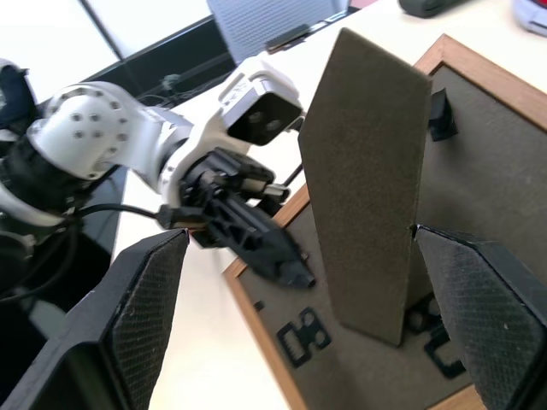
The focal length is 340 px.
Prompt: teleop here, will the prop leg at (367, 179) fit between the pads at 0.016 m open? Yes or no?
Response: no

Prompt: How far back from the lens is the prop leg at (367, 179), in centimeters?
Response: That's 10.9 cm.

